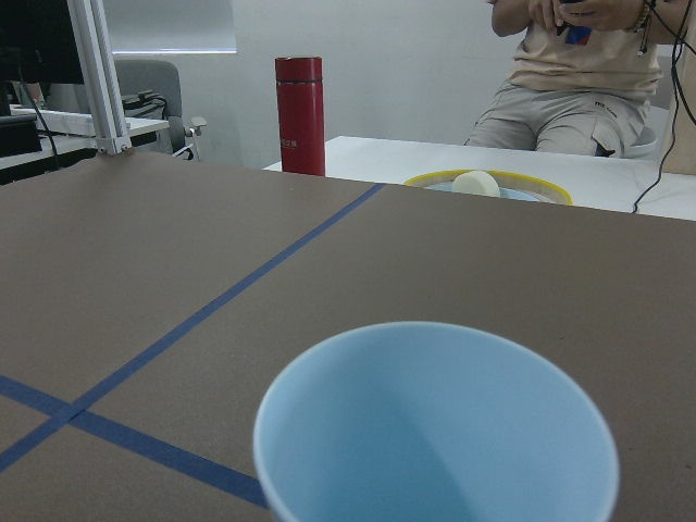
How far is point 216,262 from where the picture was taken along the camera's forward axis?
0.390 m

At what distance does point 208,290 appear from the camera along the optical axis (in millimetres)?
349

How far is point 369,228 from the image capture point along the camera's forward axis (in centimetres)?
44.6

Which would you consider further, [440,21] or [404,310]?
[440,21]

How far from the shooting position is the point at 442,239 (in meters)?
0.420

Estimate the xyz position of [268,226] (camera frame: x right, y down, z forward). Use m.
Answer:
(-0.072, -0.033, 0.456)

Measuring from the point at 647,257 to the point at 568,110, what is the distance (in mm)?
996

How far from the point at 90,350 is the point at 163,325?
0.042m

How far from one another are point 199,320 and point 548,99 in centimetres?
123.6

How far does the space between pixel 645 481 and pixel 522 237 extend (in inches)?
9.79

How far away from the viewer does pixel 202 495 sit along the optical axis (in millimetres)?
198

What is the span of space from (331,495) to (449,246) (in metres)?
0.284

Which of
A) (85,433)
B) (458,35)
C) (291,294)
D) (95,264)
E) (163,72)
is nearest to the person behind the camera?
(85,433)

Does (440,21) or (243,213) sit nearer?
(243,213)

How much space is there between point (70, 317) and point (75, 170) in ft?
1.267

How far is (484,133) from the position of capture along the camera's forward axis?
4.552 feet

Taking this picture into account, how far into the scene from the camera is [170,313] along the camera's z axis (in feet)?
1.059

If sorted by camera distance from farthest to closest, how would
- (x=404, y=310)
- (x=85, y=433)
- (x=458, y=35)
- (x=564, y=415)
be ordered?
(x=458, y=35), (x=404, y=310), (x=85, y=433), (x=564, y=415)

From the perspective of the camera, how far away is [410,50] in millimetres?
2284

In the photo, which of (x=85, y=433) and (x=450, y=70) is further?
(x=450, y=70)

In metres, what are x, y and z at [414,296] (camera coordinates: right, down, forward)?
(0.045, 0.022, 0.337)

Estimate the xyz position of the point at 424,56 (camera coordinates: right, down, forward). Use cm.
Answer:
(34.5, -93.2, 227.1)

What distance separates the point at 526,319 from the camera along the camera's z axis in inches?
12.12
